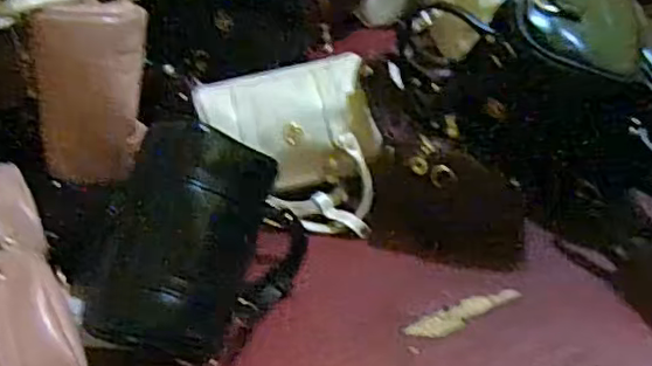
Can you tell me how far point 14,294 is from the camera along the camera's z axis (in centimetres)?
63.5

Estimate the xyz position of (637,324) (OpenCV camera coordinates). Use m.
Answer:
(0.333, 0.152, 0.805)

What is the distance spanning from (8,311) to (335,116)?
1.438ft

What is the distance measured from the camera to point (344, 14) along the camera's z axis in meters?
1.298

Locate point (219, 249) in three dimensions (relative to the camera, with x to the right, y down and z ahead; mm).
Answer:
(-115, 70, 745)

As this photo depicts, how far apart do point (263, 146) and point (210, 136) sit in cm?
15.7

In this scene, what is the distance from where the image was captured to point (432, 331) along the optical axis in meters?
0.788

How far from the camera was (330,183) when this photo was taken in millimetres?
903

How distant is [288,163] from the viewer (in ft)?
2.904

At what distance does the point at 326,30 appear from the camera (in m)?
1.293

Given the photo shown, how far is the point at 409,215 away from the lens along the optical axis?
0.894m

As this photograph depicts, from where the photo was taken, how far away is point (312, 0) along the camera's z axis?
1.265 metres

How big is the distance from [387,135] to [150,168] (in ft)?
1.009

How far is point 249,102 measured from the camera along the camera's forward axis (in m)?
0.884

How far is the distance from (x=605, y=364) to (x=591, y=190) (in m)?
0.201

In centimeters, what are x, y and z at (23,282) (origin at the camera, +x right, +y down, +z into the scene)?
(-28.3, 9.3, 64.6)
